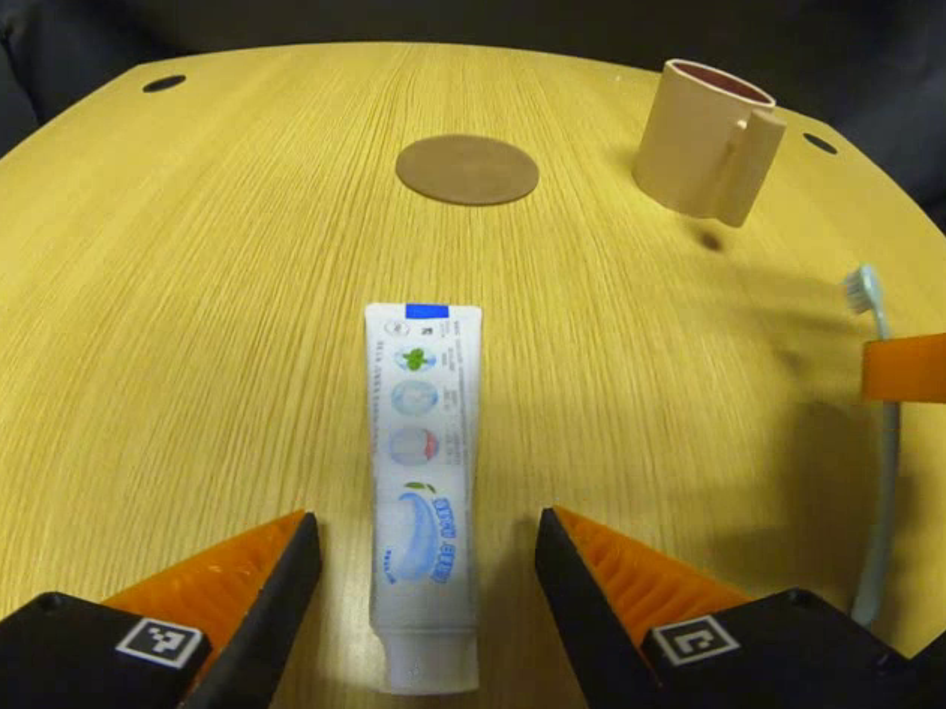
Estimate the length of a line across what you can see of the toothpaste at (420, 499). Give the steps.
Actual size ≈ 2.9 cm
Edges: (374, 499), (473, 499)
Size in the image = 473 - 374 = 99 px
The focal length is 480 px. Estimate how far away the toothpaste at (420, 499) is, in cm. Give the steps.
Distance = focal length × actual size / size in the image = 480 × 2.9 / 99 = 14.1 cm
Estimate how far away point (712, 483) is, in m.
0.158
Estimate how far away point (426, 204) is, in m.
0.256
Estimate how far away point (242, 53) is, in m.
0.461
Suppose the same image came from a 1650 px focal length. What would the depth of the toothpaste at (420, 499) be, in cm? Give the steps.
Distance = focal length × actual size / size in the image = 1650 × 2.9 / 99 = 48.3 cm
